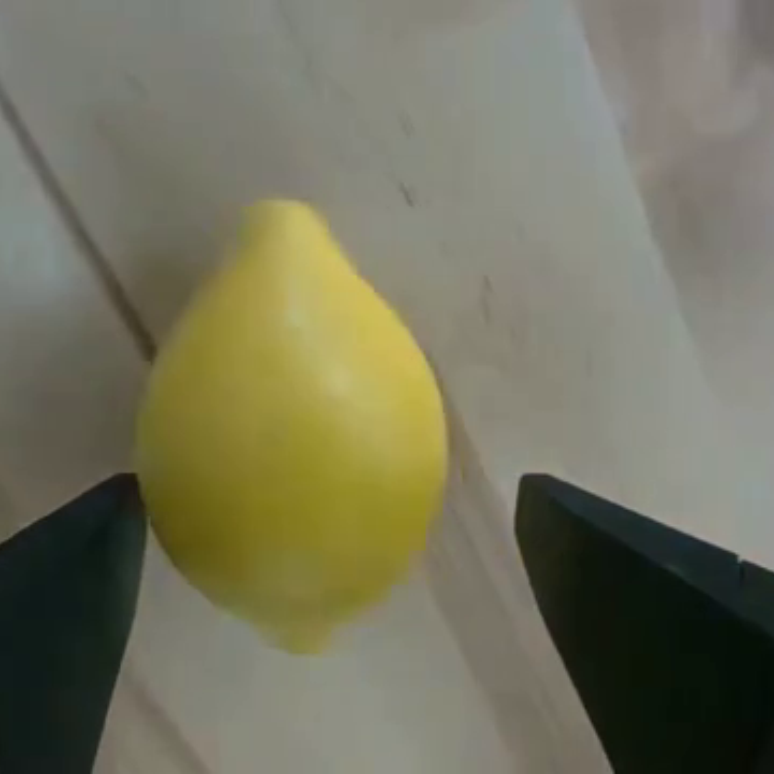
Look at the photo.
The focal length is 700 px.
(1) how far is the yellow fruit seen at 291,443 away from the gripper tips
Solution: 2.6 centimeters
